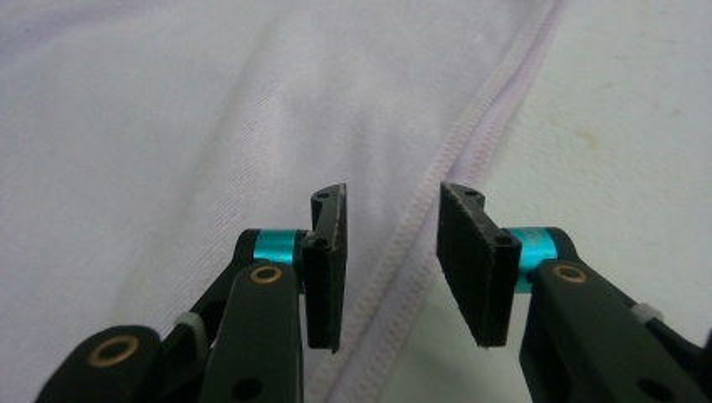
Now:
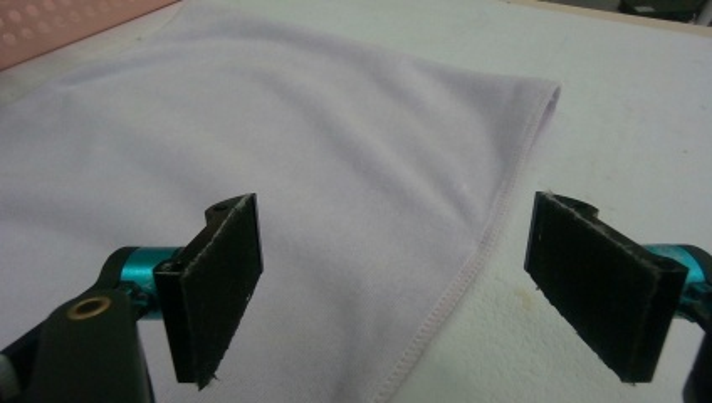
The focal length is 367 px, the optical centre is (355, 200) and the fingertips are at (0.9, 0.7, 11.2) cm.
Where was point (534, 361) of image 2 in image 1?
[611, 196]
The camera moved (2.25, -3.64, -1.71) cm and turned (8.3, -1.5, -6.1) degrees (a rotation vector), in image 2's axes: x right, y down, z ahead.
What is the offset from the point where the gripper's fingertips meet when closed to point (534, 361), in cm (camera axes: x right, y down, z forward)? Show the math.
Same point in image 1: (611, 196)
Lens distortion: small
With the camera's turn undone = (611, 196) rotated by (-8.3, 1.5, 6.1) degrees = (625, 279)
Shift in x = 625 - 534 = 91 px
Pixels from centre = 625 - 355 = 270 px
Depth = (focal length * move right - pixels from centre * move ahead) / shift = (367 * 2.25 - 270 * (-1.71)) / 91 = (825.75 - (-461.7)) / 91 = 1287.45 / 91 = 14.1 cm
Right of the camera = (x - centre x) * depth / focal length = (534 - 355) * 14.1 / 367 = 6.9 cm
Down from the camera = (y - centre y) * depth / focal length = (361 - 200) * 14.1 / 367 = 6.2 cm
Offset = (right, down, depth) - fingertips = (6.9, 6.2, 14.1) - (0.9, 0.7, 11.2) = (6.0, 5.5, 2.9) cm
Between the fingers? no
